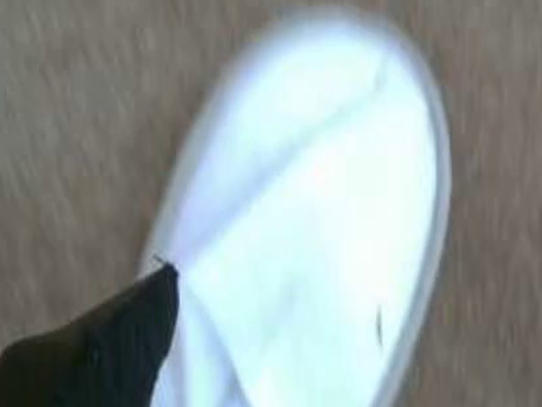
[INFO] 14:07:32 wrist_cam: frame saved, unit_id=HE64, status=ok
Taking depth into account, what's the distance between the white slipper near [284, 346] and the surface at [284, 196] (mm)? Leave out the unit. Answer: 43
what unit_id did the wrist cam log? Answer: HE64
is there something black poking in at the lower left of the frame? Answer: Yes, a black pointed part comes in at the lower left.
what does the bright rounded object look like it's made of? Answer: fabric or similar soft material
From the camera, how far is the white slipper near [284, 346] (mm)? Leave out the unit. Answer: 247
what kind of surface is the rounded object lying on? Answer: brownish floor, maybe carpet or wood
